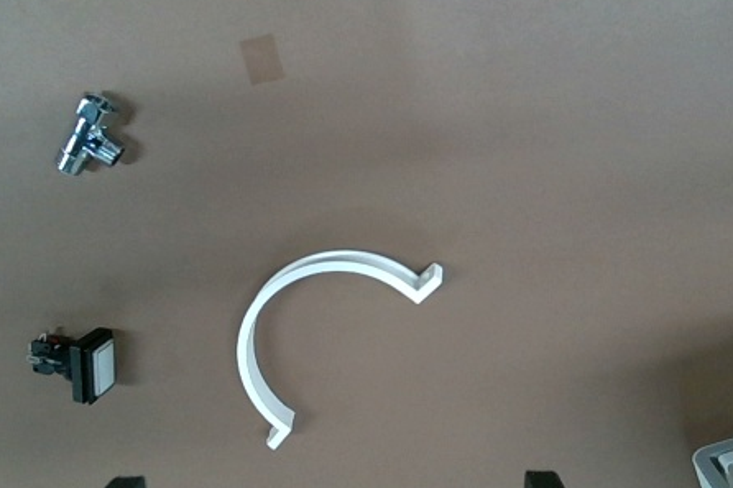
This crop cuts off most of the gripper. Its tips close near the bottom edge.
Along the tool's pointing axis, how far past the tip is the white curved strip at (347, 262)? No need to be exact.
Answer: 30 centimeters.
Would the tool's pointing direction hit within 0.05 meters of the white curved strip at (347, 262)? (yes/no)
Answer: Yes.
